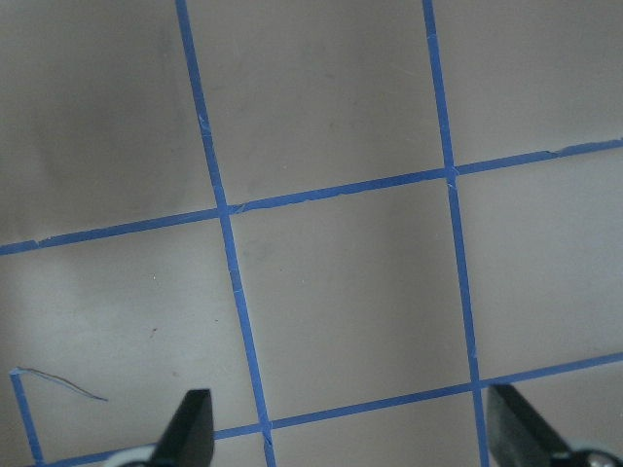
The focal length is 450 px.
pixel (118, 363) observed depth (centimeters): 47.9
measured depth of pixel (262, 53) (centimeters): 44.4
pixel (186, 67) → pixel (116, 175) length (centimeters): 12.8
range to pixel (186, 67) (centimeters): 44.2
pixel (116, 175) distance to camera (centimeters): 45.2
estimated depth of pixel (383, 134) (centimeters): 46.2
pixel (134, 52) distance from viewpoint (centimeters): 43.7
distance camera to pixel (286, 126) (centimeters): 45.6
